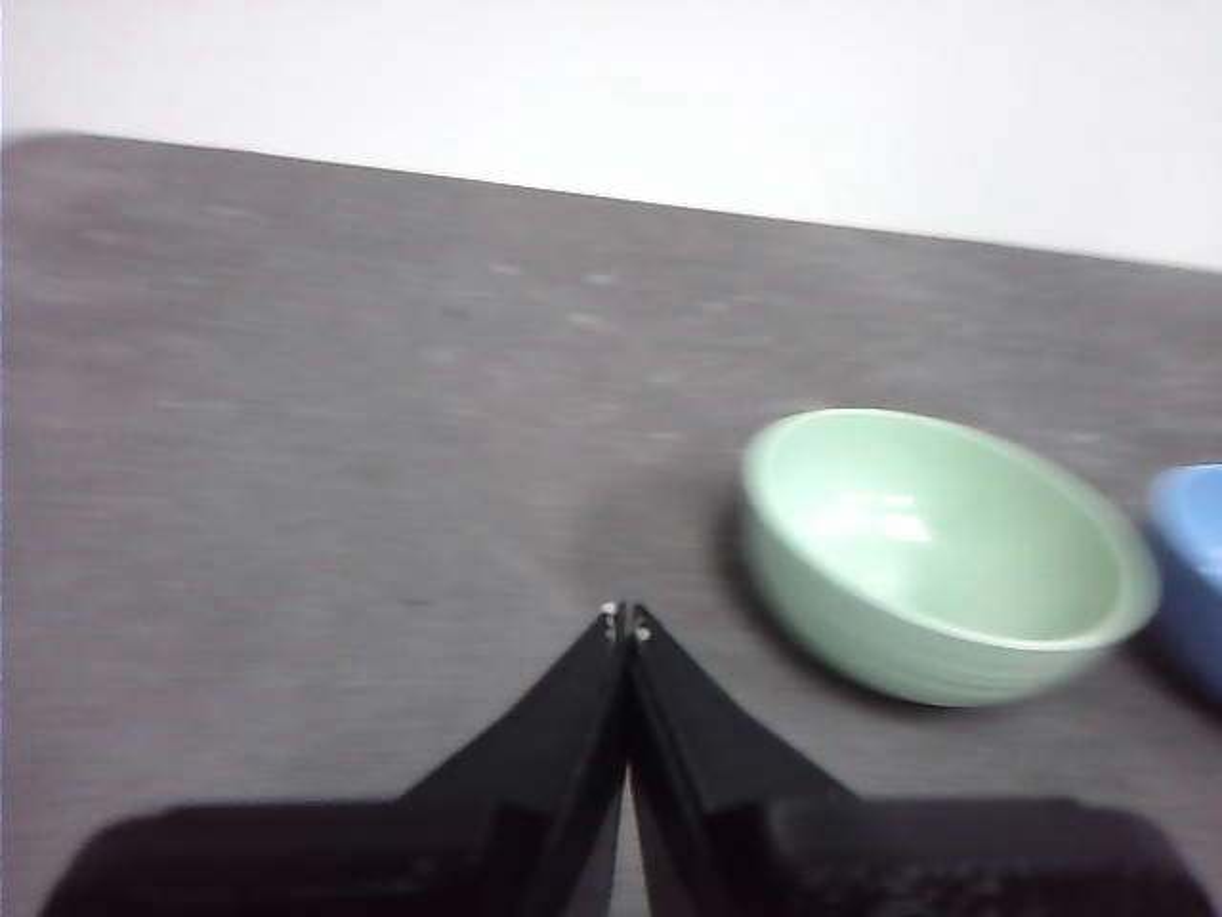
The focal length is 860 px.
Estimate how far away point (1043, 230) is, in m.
0.82
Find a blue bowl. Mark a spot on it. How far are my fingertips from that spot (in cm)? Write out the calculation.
Where the fingertips would meet: pixel (624, 634), depth ≈ 13.3 cm
Blue bowl: pixel (1186, 495), depth ≈ 36.3 cm
Forward = object depth - fingertip depth = 36.3 - 13.3 = 23.0 cm
Right of the fingertips ≈ 23.4 cm
Down from the fingertips ≈ -1.2 cm
Straight-line distance = √(forward² + right² + down²) = √(23.0² + 23.4² + (-1.2)²) = 32.8 cm
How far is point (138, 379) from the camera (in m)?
0.39
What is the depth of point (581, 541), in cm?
34.7
